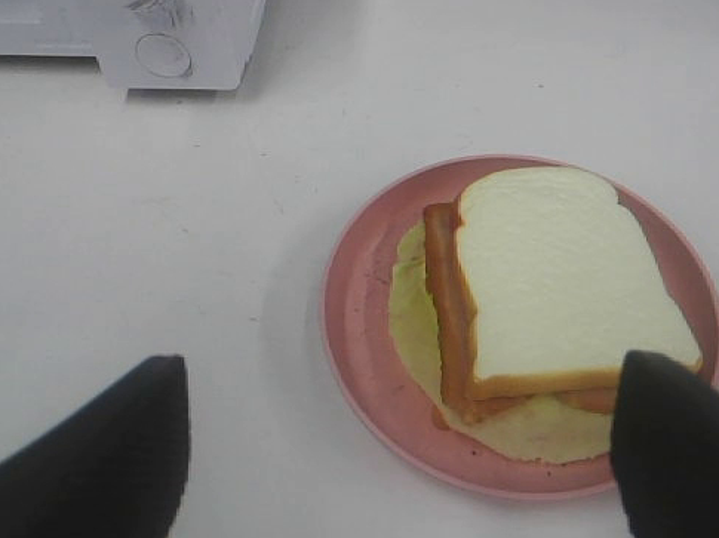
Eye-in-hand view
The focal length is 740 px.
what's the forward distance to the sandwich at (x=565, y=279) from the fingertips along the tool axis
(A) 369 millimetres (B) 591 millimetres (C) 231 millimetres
(C) 231 millimetres
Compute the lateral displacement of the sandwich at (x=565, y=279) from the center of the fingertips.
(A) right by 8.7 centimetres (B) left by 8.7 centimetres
(A) right by 8.7 centimetres
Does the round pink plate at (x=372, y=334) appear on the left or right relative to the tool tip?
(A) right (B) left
(B) left
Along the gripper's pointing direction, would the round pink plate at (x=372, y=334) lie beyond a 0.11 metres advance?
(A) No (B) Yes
(B) Yes
